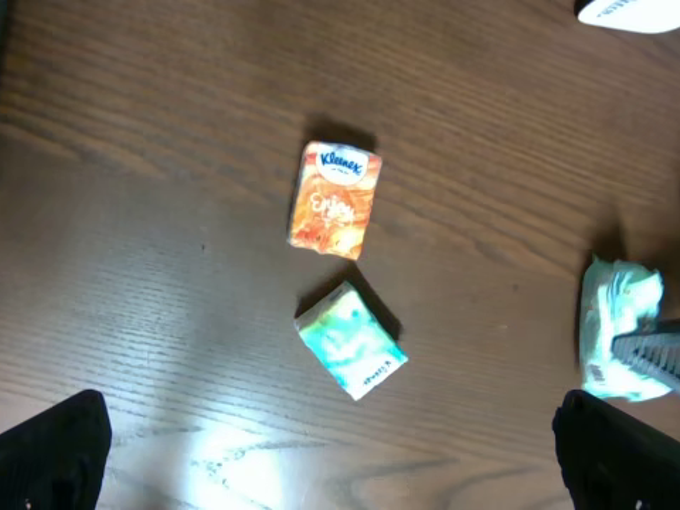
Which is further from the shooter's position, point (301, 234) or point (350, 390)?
point (350, 390)

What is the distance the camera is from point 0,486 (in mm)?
68

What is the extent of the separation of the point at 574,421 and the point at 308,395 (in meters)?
0.301

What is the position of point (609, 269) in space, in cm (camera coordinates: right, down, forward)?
(22.3, 1.2, 38.3)

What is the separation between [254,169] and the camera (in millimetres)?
329

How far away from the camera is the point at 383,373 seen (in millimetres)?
344

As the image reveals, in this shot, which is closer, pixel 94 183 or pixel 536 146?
pixel 94 183

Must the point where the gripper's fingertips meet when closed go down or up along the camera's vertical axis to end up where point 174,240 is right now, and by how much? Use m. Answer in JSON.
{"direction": "up", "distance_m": 0.045}

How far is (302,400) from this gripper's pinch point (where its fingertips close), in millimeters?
286

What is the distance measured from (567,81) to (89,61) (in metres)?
0.353

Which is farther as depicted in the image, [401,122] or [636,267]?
[636,267]

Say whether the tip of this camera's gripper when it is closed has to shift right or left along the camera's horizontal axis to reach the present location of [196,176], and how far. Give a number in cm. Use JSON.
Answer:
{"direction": "left", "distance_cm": 9.8}

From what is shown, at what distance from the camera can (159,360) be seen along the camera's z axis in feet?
1.108

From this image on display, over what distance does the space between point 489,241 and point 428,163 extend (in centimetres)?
8.3

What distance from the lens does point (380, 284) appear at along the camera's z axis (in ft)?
1.198

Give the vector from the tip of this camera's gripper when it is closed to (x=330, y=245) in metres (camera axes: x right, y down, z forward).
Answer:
(-0.003, -0.040, 0.226)

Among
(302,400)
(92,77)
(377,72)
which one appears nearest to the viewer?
(92,77)

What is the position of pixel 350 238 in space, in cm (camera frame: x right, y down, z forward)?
(0.7, -1.1, 32.2)

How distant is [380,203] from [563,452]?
0.274 m

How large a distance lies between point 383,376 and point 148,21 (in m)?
0.294

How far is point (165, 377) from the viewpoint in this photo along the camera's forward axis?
0.341 m

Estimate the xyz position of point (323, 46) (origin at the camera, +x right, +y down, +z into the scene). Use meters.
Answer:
(-0.012, -0.147, 0.324)

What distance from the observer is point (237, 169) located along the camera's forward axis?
1.070 feet

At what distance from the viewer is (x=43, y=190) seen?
30.1cm

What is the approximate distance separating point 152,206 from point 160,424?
166 mm

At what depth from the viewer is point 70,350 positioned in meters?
0.323

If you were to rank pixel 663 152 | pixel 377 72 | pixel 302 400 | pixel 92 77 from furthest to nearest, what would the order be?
pixel 663 152
pixel 302 400
pixel 377 72
pixel 92 77
